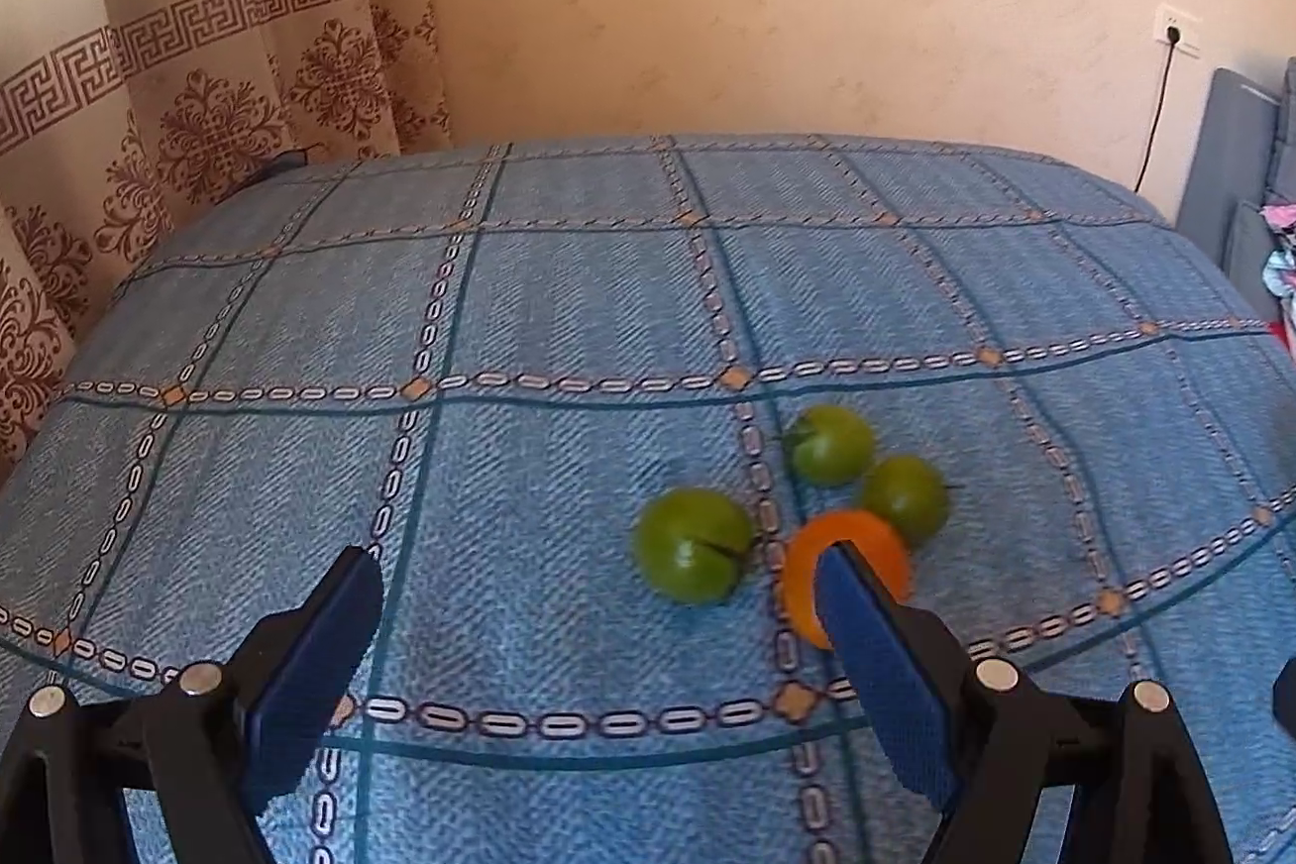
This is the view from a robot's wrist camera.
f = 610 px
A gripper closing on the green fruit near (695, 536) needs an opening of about 3 centimetres.
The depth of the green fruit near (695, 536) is 16 centimetres.
